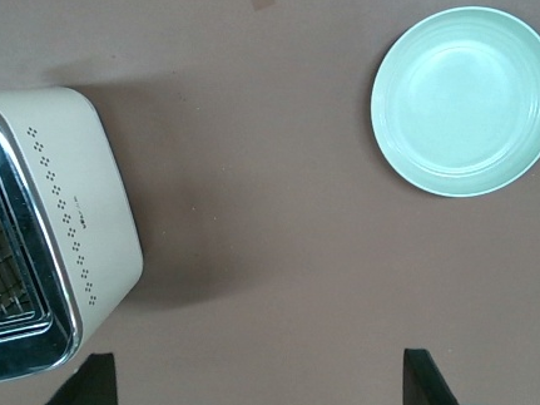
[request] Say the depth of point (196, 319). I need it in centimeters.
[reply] 61.2 centimeters
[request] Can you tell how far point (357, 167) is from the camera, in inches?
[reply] 21.5 inches
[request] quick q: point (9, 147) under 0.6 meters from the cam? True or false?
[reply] true
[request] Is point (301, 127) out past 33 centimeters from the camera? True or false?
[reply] true
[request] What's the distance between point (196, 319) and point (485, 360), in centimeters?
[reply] 35.9 centimeters
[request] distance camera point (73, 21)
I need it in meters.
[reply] 0.532 meters
